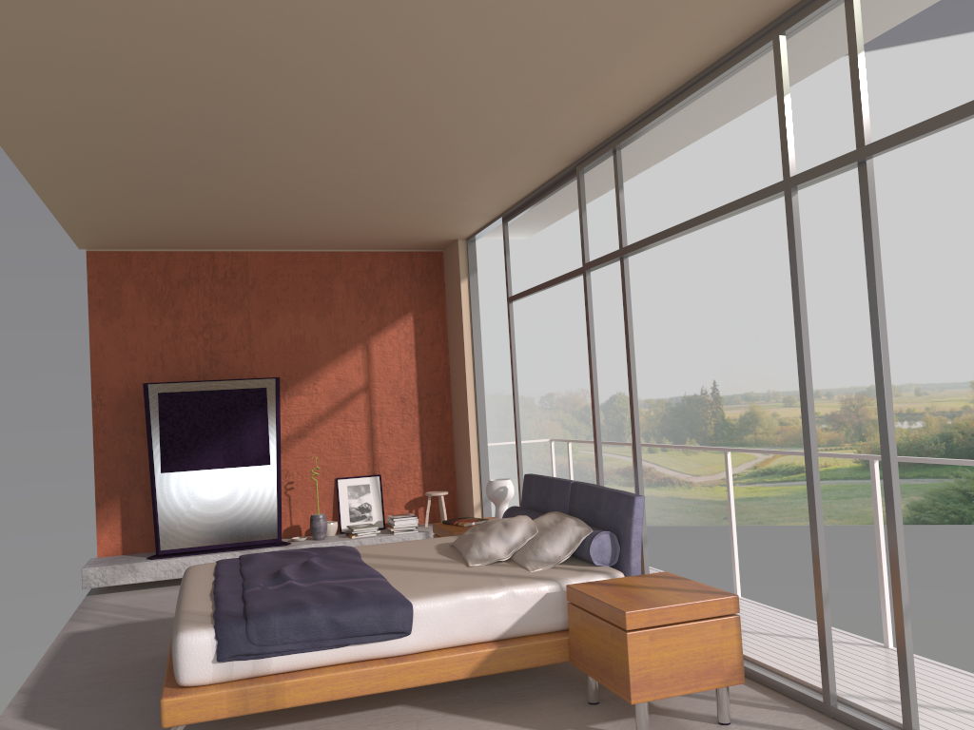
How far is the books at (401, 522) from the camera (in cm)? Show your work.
Endpoints: (387, 522), (418, 520)
Actual size: about 31.1 cm
Apparent size = sqrt((418 - 387)^2 + (522 - 520)^2) = 31 px
Focal length: about 840 px
Depth = focal length * actual size / apparent size = 840 * 31.1 / 31 = 842.7 cm
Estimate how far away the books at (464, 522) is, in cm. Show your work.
Endpoints: (442, 520), (487, 520)
Actual size: about 34.3 cm
Apparent size = 487 - 442 = 45 px
Depth = focal length * actual size / apparent size = 840 * 34.3 / 45 = 640.3 cm
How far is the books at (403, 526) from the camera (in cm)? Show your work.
Endpoints: (389, 527), (418, 525)
Actual size: about 28.9 cm
Apparent size = sqrt((418 - 389)^2 + (527 - 525)^2) = 29 px
Depth = focal length * actual size / apparent size = 840 * 28.9 / 29 = 837.1 cm
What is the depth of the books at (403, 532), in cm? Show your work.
Endpoints: (391, 533), (419, 531)
Actual size: about 28.1 cm
Apparent size = sqrt((419 - 391)^2 + (533 - 531)^2) = 28 px
Depth = focal length * actual size / apparent size = 840 * 28.1 / 28 = 843.0 cm
